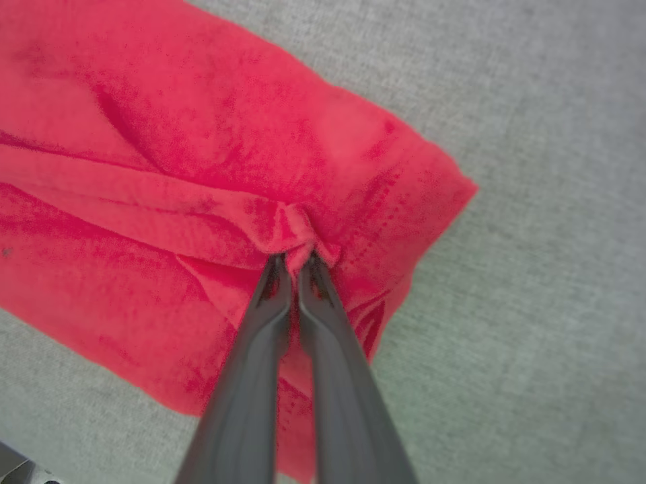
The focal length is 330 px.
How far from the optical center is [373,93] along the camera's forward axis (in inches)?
4.12

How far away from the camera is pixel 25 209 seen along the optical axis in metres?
0.108

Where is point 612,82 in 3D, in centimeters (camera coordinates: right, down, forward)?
(9.1, -5.0, 10.8)

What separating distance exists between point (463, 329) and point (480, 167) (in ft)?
0.167

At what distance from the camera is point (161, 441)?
0.113 m

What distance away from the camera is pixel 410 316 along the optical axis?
0.108 m

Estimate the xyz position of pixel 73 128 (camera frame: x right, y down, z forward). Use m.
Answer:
(-0.085, -0.039, 0.103)

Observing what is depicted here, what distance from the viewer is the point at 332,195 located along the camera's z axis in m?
0.100

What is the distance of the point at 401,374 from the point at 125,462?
0.108 m

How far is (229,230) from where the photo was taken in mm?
103

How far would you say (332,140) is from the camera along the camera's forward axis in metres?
0.101

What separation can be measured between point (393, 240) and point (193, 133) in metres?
0.073

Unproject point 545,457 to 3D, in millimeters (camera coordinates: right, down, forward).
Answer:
(71, 69, 110)

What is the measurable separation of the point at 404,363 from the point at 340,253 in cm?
4.2

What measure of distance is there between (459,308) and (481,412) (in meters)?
0.035

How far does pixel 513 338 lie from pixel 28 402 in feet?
0.588

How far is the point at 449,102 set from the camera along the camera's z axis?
0.346ft

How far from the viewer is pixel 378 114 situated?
0.333 ft
